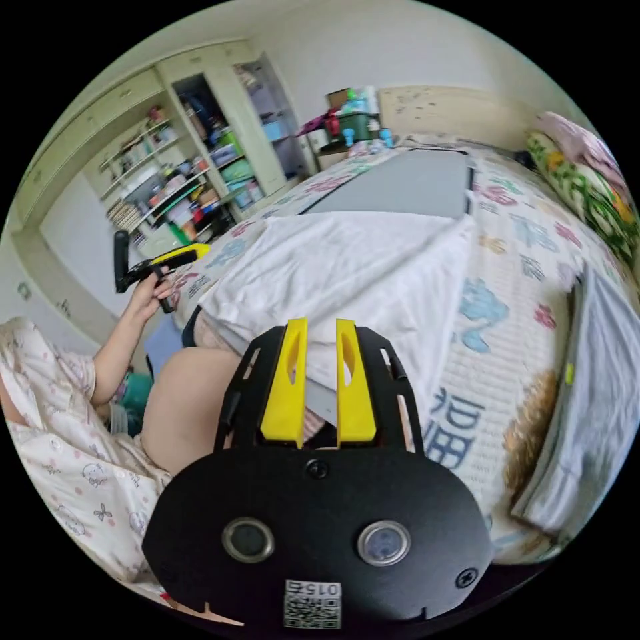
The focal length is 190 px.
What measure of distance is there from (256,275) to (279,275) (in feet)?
0.367

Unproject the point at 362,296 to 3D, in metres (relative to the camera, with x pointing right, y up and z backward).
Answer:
(0.093, 0.070, -0.417)

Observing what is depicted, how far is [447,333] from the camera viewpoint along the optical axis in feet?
1.079

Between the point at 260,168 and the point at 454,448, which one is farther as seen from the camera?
the point at 260,168

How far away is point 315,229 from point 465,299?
52.0 cm

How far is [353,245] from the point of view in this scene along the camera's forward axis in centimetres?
52.1

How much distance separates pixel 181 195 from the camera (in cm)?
223.2

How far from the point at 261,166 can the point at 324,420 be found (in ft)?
13.794

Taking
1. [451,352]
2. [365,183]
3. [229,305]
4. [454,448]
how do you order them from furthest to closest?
[365,183]
[229,305]
[451,352]
[454,448]

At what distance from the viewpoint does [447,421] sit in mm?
260

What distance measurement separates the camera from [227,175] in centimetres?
254.9

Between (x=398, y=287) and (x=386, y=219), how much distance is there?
1.038 feet

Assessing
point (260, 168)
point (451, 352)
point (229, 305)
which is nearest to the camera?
point (451, 352)

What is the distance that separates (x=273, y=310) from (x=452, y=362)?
42.9cm

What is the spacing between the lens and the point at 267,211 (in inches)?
45.05

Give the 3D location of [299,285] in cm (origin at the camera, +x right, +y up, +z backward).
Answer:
(-5.7, 11.3, -49.8)

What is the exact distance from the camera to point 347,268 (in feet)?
1.568

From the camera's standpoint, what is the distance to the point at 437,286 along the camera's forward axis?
0.369 metres

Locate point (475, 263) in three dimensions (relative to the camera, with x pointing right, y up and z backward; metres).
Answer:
(0.418, 0.172, -0.396)

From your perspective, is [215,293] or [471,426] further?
[215,293]

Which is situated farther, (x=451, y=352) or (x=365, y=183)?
(x=365, y=183)

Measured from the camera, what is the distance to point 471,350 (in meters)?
0.303

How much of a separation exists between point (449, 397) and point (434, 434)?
0.070 m
